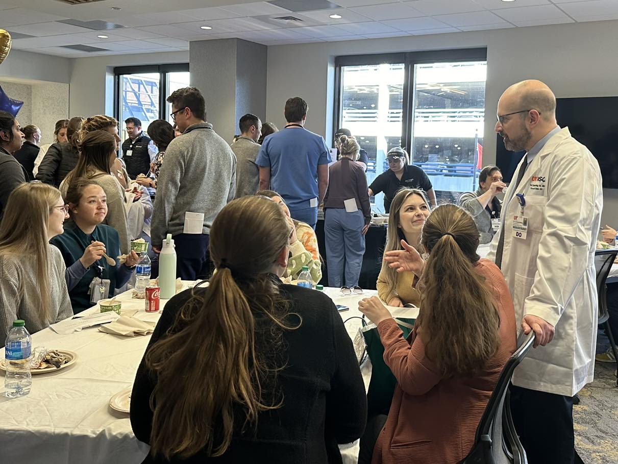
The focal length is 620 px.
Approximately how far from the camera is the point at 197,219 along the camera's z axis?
3680 mm

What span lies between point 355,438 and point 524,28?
21.2 feet

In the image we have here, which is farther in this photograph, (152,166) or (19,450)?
(152,166)

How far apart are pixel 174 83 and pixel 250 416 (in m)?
9.60

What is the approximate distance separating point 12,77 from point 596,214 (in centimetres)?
998

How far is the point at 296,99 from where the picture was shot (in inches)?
189

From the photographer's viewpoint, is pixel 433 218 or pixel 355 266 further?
pixel 355 266

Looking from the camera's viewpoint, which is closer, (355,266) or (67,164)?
(67,164)

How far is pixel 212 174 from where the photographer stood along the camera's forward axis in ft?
12.4

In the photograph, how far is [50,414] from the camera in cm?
151

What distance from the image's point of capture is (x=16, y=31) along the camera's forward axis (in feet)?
27.3

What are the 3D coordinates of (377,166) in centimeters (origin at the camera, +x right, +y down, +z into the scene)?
(92, -88, 840)

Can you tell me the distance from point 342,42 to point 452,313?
698 centimetres

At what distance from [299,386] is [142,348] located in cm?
98

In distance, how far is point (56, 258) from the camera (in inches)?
97.3

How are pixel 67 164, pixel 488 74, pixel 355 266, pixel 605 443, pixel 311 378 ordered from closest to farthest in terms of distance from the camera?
pixel 311 378, pixel 605 443, pixel 67 164, pixel 355 266, pixel 488 74

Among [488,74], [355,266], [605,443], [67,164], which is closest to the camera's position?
[605,443]

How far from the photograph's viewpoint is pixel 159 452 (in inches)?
48.7

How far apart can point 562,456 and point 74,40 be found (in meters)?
8.66

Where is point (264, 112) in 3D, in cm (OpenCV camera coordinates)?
(-62, -166, 862)

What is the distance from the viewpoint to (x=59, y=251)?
2502mm

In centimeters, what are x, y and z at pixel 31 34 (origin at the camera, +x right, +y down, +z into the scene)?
(-376, -268, 848)

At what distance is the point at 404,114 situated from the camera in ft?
26.5
